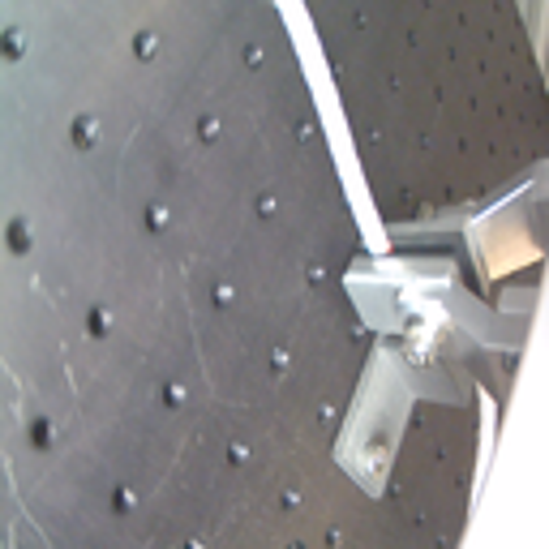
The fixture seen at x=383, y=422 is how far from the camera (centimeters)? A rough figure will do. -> It's about 15 cm away.
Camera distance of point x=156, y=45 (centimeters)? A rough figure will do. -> It's about 11 cm away.
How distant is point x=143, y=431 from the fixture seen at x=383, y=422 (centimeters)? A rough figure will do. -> About 9 cm.
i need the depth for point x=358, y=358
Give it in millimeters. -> I'd estimate 149 mm.
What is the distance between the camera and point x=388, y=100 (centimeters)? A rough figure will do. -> Around 16 cm.
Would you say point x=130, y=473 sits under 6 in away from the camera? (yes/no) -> yes
